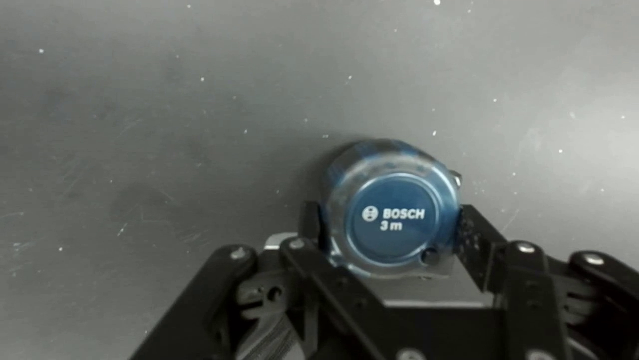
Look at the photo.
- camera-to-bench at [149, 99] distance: 0.163 m
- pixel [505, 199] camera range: 0.195 m
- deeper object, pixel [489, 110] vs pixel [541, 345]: Pixel [489, 110]
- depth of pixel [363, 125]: 0.176 m
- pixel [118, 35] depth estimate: 0.155 m
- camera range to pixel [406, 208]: 0.149 m
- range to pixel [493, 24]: 0.173 m
